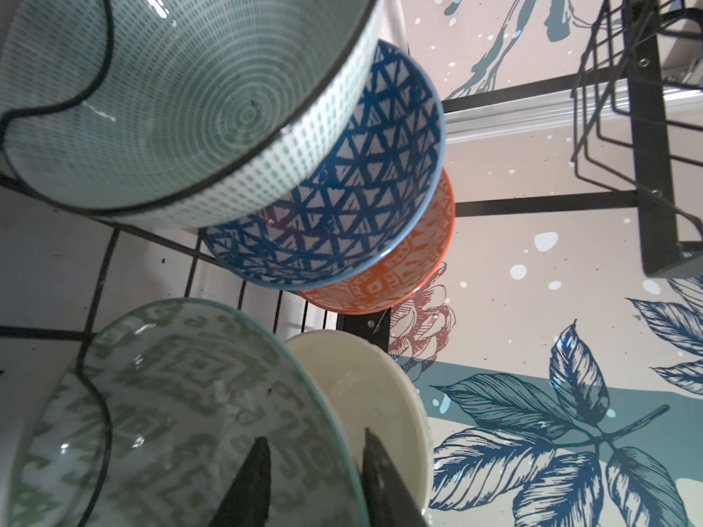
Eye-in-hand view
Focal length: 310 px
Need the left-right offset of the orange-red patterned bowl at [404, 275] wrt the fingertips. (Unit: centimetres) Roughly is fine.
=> right 5
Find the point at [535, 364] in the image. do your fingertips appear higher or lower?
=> lower
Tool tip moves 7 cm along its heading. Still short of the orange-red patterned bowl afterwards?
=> yes
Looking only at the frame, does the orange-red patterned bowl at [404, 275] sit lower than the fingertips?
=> no
